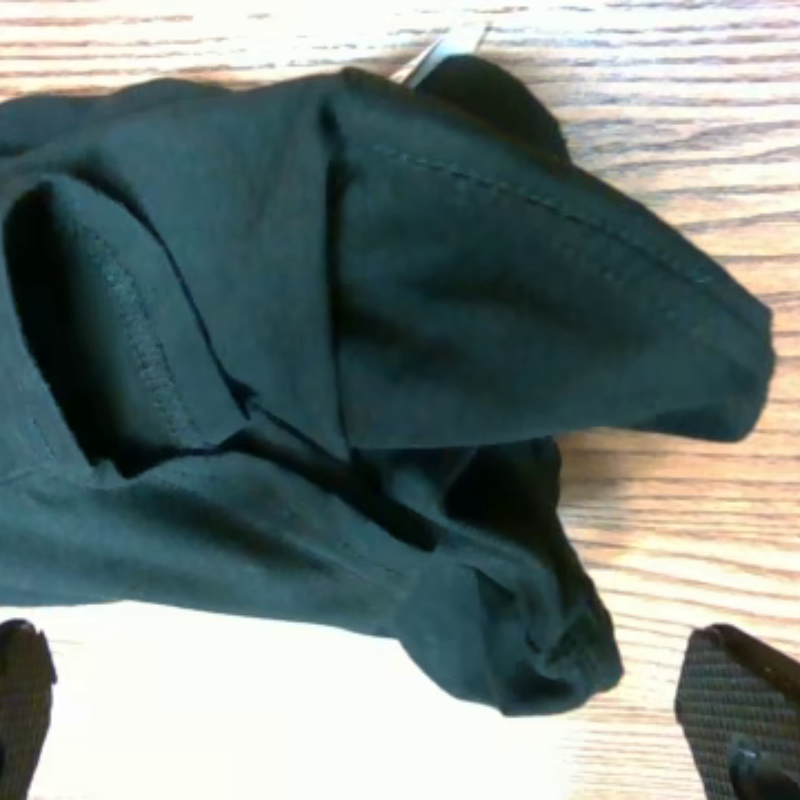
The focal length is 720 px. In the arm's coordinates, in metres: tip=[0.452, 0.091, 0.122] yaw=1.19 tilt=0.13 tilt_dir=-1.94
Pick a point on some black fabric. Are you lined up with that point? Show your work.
Black fabric: pixel (161, 343)
Going straight down, the gripper lands at: (414, 385)
Error right in the image ≈ -0.065 m
Error up in the image ≈ 0.007 m
Image right, in the arm's axes = (cos(yaw), sin(yaw)) = (cos(1.19), sin(1.19)) = (0.372, 0.928)
Image up, in the arm's axes = (-sin(yaw), cos(yaw)) = (-0.928, 0.372)
Move = error right · image right + error up · image up = -0.065 · (0.372, 0.928) + 0.007 · (-0.928, 0.372) = (-0.031, -0.058) m
Target = tip + move = (0.452, 0.091) + (-0.031, -0.058) = (0.421, 0.033) m
Distance to move = √((-0.031)² + (-0.058)²) = 0.066 m
Lined up (within 0.02 m)? 0.066 ≥ 0.02, so no
